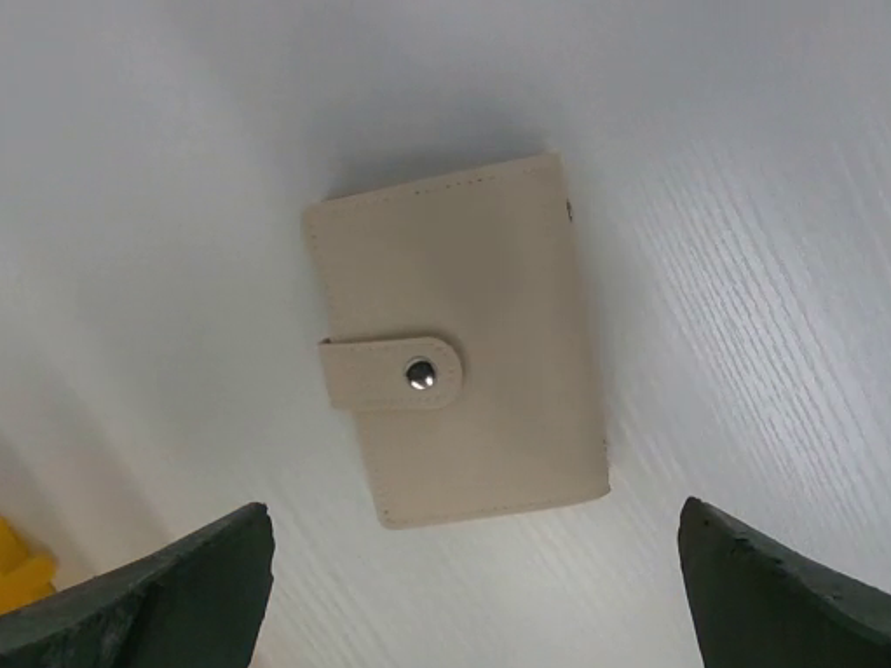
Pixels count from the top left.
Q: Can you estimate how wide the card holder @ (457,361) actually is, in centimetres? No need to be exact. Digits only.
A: 8
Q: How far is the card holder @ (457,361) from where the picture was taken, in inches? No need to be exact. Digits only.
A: 8
